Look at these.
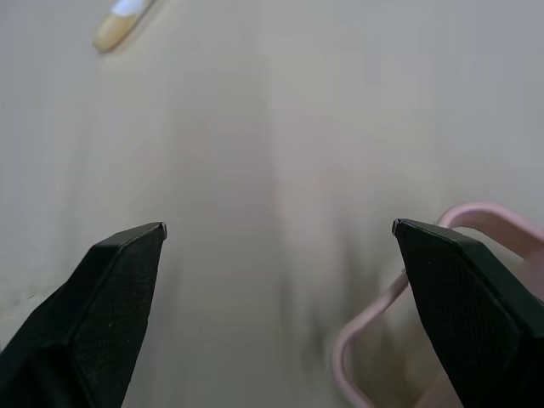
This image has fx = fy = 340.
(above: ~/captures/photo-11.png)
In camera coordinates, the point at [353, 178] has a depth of 15.7 centimeters.
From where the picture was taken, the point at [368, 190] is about 15.3 centimeters away.
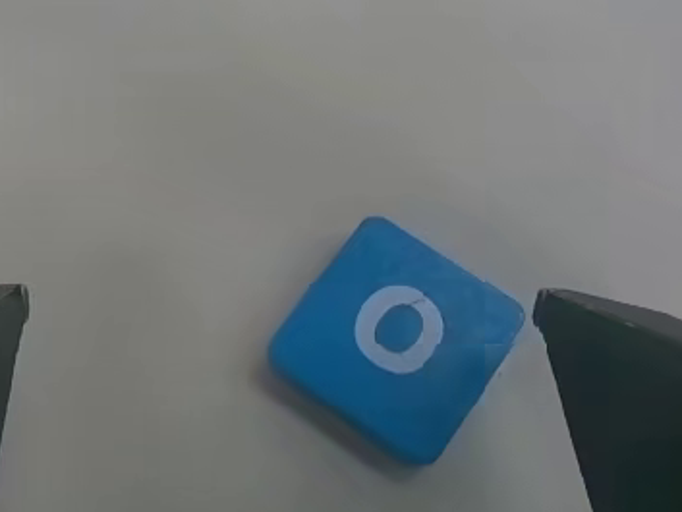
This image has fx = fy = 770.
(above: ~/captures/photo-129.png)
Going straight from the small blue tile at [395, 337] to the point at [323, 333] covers 1.1 centimeters.
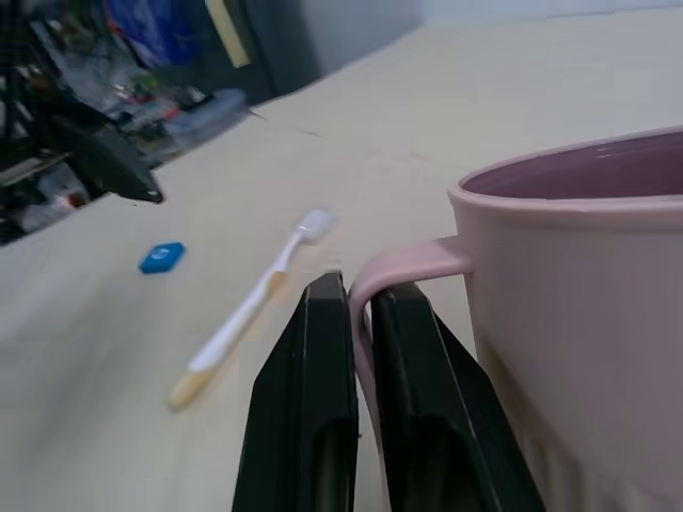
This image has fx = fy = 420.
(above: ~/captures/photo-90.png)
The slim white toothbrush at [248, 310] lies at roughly 28.1 centimeters from the camera.
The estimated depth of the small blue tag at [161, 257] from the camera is 36.9 centimeters.
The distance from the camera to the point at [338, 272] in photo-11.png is 14.3 centimeters.
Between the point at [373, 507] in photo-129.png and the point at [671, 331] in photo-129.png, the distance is 5.0 centimeters.
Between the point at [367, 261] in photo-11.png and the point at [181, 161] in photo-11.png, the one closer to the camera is the point at [367, 261] in photo-11.png.
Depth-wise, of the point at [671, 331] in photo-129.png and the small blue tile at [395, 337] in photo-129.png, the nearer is the point at [671, 331] in photo-129.png.
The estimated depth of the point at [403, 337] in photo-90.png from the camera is 6.9 centimeters.
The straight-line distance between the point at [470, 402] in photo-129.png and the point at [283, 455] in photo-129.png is 2.9 centimeters.
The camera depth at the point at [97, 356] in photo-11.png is 6.2 centimeters.
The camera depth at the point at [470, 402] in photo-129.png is 11.3 centimeters.
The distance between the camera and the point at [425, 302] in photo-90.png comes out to 7.9 centimeters.
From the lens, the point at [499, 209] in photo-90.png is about 6.8 centimeters away.
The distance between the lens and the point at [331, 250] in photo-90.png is 31.0 centimeters.
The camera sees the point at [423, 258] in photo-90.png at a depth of 8.3 centimeters.
